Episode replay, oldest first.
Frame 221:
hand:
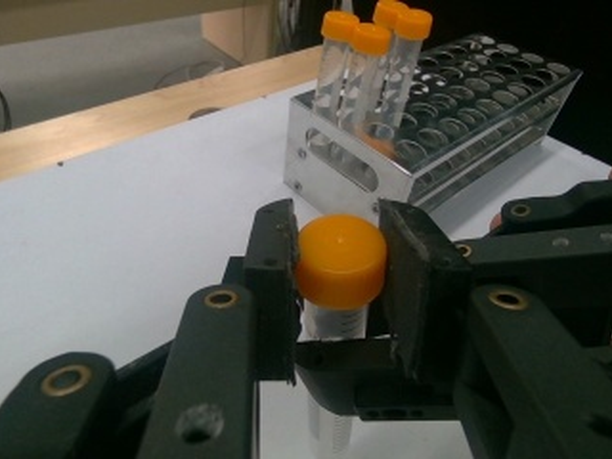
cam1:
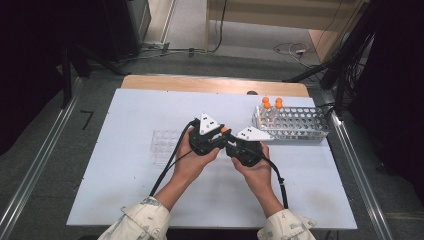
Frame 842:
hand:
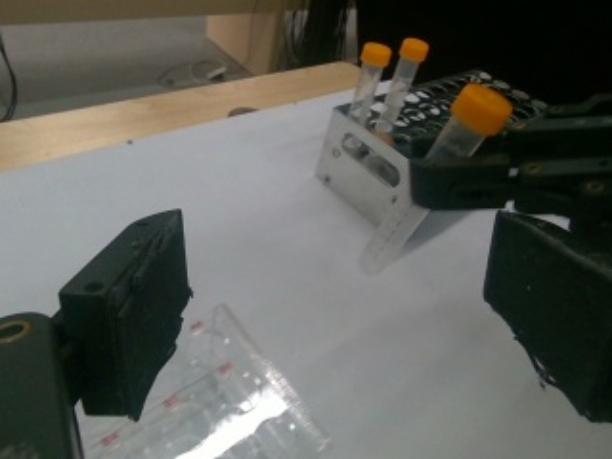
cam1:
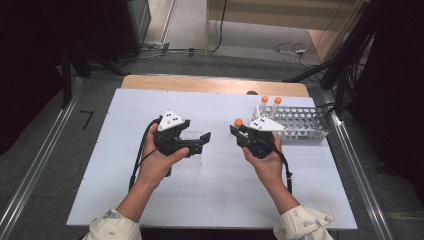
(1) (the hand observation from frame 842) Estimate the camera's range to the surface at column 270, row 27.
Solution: 178.0 cm
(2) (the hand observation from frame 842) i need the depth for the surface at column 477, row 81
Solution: 45.8 cm
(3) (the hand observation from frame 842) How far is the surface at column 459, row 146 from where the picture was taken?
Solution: 17.4 cm
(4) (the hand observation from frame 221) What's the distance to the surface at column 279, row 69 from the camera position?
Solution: 50.8 cm
